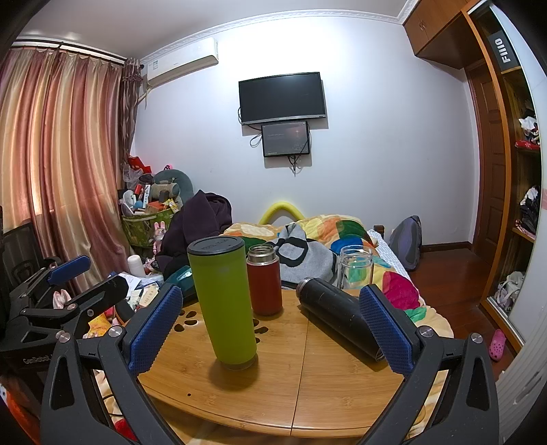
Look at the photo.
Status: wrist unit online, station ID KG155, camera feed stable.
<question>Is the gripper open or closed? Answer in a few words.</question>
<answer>It is open.</answer>
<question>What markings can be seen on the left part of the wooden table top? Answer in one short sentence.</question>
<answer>It has dark paw-print-like spots.</answer>
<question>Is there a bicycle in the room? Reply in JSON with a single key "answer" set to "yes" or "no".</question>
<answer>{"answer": "no"}</answer>
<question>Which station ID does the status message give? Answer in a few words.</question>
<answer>KG155</answer>
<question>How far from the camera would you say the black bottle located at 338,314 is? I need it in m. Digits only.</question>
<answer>0.289</answer>
